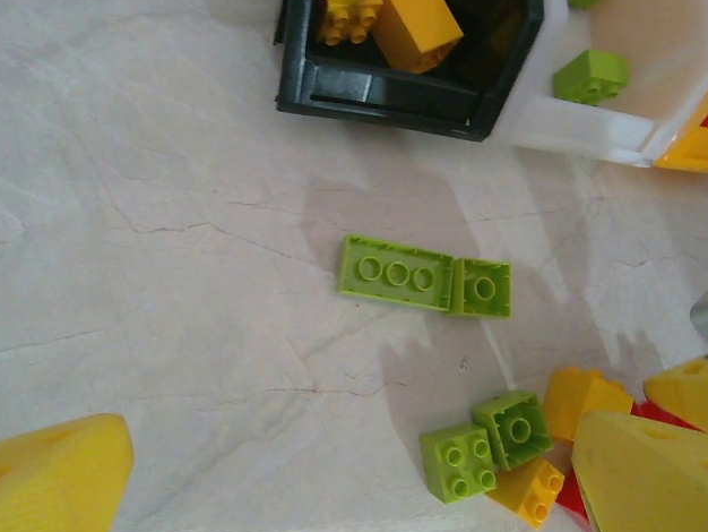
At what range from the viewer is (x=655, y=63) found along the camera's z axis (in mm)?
278

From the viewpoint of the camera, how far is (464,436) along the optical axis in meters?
0.233

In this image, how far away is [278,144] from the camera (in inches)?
9.69

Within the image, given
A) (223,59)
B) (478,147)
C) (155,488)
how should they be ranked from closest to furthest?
(155,488) → (223,59) → (478,147)

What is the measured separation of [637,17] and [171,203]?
316mm

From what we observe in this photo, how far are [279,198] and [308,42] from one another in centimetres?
7.9

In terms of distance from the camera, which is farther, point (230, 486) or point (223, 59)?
point (223, 59)

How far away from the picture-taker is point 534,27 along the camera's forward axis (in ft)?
0.701

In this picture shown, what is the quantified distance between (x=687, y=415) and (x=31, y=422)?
33.5cm

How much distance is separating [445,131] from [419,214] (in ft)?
0.161

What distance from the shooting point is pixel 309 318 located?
23.7 centimetres

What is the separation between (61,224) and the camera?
0.208m

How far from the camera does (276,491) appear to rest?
0.219 metres

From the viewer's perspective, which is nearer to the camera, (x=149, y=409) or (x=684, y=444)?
(x=684, y=444)

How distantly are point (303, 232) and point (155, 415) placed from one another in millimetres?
117

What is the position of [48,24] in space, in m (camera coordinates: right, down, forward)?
(-0.154, -0.121, 0.220)

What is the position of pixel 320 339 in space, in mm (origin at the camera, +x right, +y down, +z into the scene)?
(-18, 39, 237)

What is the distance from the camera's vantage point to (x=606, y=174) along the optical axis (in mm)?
314

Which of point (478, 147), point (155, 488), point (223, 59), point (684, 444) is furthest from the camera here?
point (478, 147)

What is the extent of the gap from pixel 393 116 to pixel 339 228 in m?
0.066

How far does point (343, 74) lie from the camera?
0.217 metres

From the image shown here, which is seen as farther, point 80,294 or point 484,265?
point 484,265

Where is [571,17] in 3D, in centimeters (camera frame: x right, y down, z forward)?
(15.9, -18.1, 32.3)
